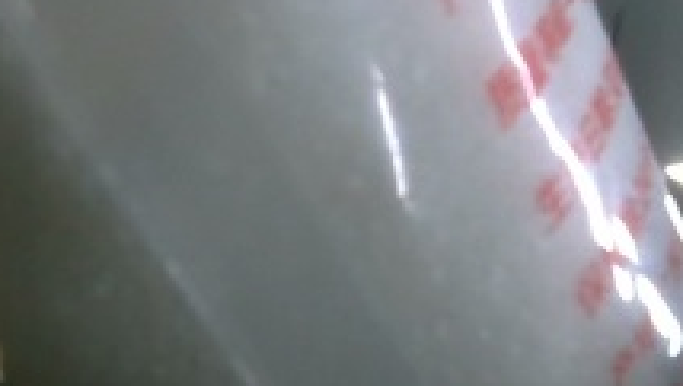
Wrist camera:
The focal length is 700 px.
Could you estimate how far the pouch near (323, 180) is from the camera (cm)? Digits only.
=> 5.2
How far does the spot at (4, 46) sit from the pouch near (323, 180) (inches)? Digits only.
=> 0.9
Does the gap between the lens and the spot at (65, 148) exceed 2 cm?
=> Yes
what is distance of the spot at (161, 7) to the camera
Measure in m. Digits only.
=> 0.046
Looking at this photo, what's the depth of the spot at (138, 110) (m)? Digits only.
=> 0.048
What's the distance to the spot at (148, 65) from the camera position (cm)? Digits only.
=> 4.7
